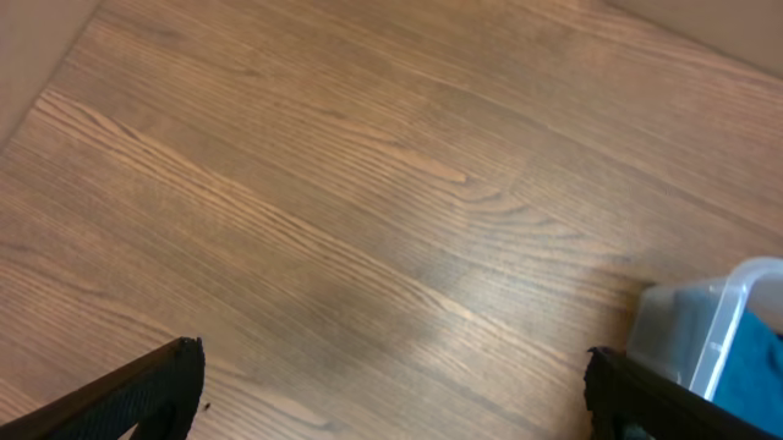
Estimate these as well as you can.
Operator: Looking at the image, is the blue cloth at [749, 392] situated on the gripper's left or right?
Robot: Right
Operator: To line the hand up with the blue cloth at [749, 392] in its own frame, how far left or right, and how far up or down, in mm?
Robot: Right 315 millimetres, down 217 millimetres
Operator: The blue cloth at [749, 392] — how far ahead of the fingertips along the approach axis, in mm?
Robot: 176 millimetres
